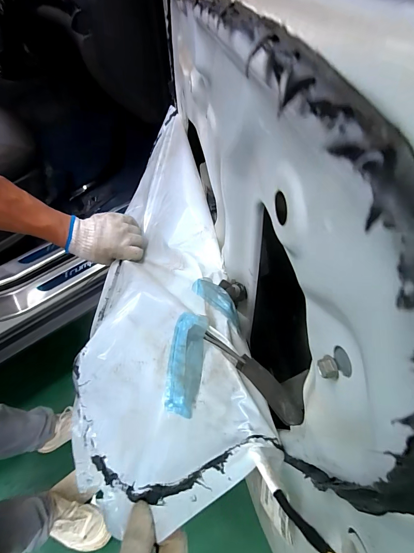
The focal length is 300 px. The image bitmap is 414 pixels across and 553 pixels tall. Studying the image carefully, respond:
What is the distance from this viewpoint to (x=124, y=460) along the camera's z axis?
336 mm

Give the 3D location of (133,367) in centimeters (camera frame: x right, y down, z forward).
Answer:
(-8.5, 10.5, 34.6)

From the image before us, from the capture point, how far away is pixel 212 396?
0.952 ft

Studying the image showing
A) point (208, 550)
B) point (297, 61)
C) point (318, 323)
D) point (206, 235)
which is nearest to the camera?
point (297, 61)

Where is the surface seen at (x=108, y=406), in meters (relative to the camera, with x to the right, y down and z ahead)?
(-0.117, 0.153, 0.358)

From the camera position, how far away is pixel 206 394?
296mm

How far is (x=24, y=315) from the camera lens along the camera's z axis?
86.3 centimetres

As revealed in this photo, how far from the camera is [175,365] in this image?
318 millimetres

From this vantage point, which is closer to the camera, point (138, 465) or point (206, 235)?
point (138, 465)

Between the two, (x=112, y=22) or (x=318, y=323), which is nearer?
(x=318, y=323)

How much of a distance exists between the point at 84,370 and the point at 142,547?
0.19m

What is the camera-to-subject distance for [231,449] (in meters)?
0.25

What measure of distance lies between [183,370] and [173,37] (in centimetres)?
54.6

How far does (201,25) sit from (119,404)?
395mm

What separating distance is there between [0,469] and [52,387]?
317 mm

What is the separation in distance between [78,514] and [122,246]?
839 mm

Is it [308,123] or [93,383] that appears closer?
[308,123]

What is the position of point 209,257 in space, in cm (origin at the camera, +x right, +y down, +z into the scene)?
(0.3, -2.6, 42.2)

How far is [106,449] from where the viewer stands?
1.128ft

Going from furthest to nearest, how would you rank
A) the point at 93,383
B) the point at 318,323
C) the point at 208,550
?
1. the point at 208,550
2. the point at 93,383
3. the point at 318,323

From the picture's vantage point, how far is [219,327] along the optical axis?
312 mm

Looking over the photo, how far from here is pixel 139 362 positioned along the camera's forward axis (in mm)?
343

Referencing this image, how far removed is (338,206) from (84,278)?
3.125 feet
